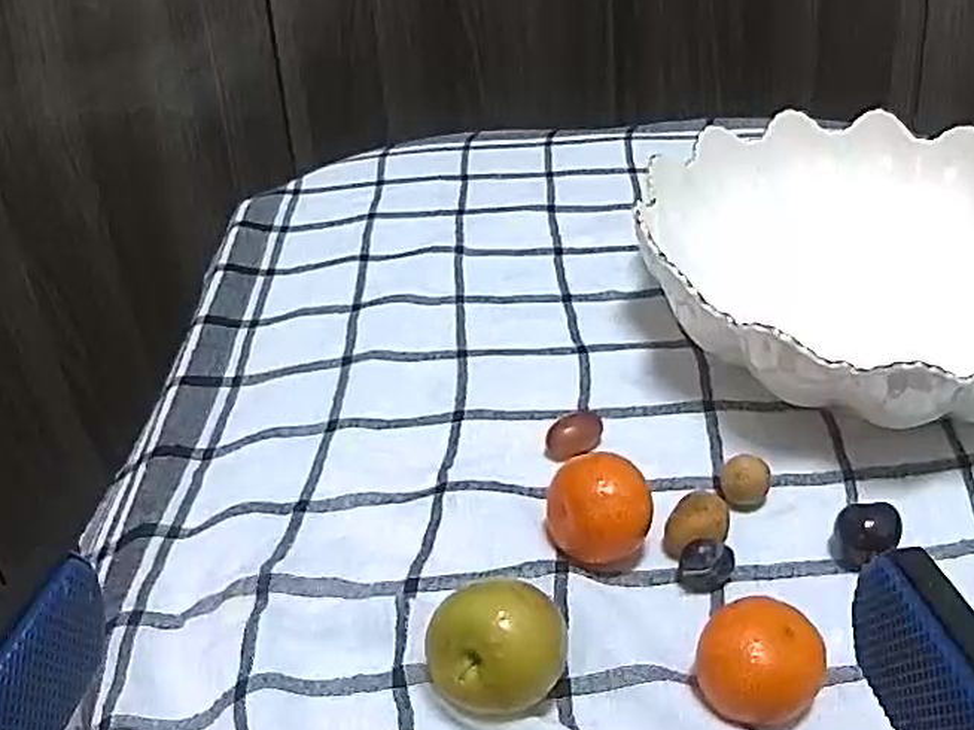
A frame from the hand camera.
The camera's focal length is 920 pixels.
Prompt: Would tapping the orange at (x=757, y=656) from the left move it closer to the middle of the image?
Response: no

Prompt: Reading this image like a line of English text, which would you reach first, the orange at (x=757, y=656) or the green apple?
Response: the green apple

